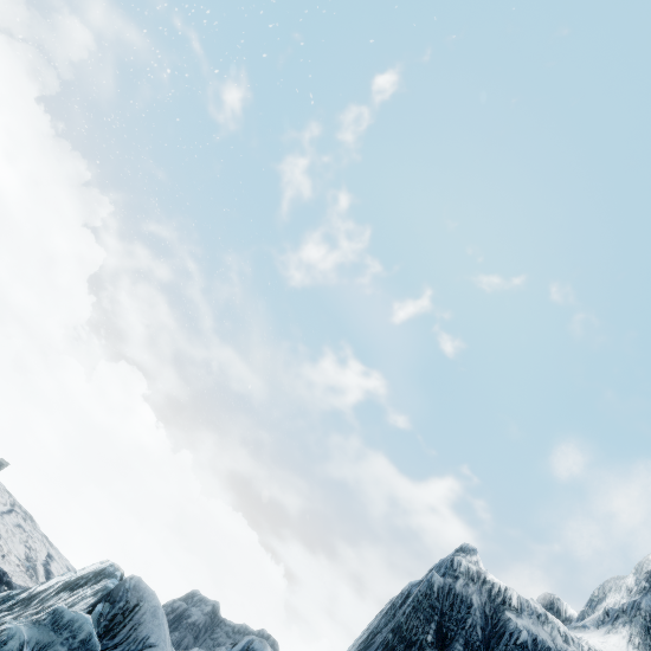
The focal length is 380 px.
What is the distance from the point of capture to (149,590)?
6.54m

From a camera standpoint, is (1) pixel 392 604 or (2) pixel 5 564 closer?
(1) pixel 392 604

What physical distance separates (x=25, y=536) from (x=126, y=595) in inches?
2149

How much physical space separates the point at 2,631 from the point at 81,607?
1851mm

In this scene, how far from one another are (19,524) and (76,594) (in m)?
56.0

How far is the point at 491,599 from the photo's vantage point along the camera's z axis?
2005 centimetres

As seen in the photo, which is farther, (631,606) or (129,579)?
(631,606)

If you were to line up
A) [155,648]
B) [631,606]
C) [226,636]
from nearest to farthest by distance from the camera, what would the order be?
[155,648] → [631,606] → [226,636]

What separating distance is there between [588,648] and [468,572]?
20.0 ft

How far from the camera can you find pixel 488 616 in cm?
1899

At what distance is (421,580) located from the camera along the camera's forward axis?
21.5 meters

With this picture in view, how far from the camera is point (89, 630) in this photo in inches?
194

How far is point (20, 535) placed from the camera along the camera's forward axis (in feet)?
140

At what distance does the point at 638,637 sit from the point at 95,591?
1069 inches

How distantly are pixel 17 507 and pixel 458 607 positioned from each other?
193 feet

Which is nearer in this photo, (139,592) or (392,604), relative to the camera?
(139,592)

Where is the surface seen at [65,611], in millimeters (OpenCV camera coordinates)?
(-3583, 3952, 4884)

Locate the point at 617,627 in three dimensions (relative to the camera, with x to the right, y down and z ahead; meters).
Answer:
(16.20, 16.97, 20.71)

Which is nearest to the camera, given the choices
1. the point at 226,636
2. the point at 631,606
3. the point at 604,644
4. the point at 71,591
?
the point at 71,591

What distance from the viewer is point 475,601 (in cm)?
1952

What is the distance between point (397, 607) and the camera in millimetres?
20071

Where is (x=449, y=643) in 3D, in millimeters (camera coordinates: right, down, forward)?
(5760, 15009, 17157)

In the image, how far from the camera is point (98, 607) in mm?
5504
